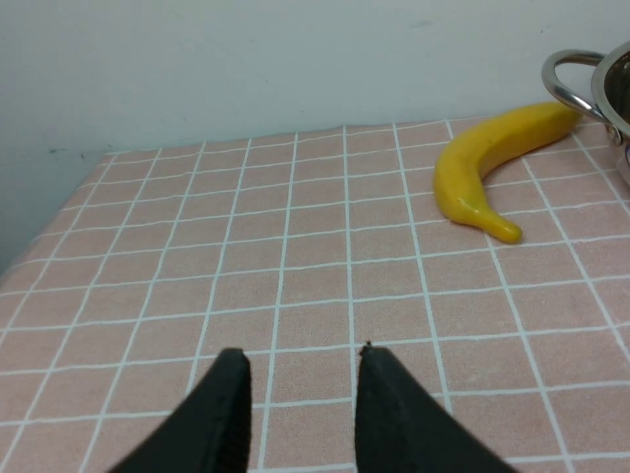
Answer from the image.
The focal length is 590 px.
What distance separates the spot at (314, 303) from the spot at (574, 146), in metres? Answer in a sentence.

A string stretched from the spot at (314, 303) to the spot at (574, 146) would measure 0.250 metres.

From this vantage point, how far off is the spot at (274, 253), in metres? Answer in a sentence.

The spot at (274, 253) appears at a camera distance of 0.410 metres.

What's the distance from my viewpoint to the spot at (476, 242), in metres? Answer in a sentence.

The distance from the camera to the spot at (476, 242) is 0.389 metres.

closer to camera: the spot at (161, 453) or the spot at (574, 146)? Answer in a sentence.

Weighing the spot at (161, 453) against the spot at (574, 146) for camera distance, the nearer is the spot at (161, 453).

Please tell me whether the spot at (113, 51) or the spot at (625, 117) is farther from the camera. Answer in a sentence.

Between the spot at (113, 51) and the spot at (625, 117), the object deeper in the scene is the spot at (113, 51).

